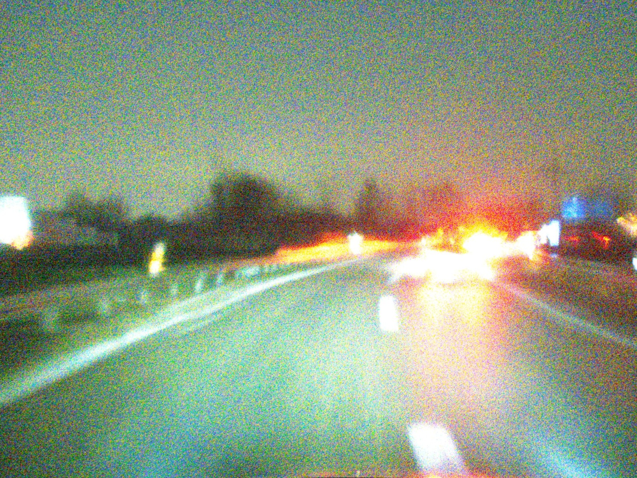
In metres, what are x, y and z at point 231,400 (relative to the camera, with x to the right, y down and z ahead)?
(-0.84, 1.48, 6.24)

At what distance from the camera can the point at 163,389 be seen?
6602mm

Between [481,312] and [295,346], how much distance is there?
6.57 meters

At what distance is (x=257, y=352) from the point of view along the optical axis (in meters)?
8.71

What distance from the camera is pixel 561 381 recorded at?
7292 mm

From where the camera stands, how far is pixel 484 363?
8285 millimetres

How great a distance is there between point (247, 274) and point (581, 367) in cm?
1628

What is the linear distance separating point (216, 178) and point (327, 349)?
46.2 metres

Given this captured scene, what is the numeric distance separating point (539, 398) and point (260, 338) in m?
4.84

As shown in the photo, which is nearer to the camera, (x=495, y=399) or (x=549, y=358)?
(x=495, y=399)

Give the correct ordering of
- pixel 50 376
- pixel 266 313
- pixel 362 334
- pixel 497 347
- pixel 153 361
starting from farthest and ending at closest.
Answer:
1. pixel 266 313
2. pixel 362 334
3. pixel 497 347
4. pixel 153 361
5. pixel 50 376

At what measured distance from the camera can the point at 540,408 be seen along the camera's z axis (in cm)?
619

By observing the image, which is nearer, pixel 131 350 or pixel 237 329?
pixel 131 350

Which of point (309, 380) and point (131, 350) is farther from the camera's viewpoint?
point (131, 350)

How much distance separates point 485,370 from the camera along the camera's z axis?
7.78 m

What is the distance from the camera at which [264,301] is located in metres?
15.3

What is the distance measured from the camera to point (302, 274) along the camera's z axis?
2663 cm

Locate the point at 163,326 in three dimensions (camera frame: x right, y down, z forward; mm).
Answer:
(-2586, 1391, 10837)

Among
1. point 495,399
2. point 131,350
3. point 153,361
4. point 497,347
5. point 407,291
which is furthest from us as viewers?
point 407,291

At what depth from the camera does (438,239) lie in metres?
20.3

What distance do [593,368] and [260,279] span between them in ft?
49.8

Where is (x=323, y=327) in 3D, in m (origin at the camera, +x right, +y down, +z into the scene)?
(0.09, 1.49, 11.38)

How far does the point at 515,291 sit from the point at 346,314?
9.83 meters
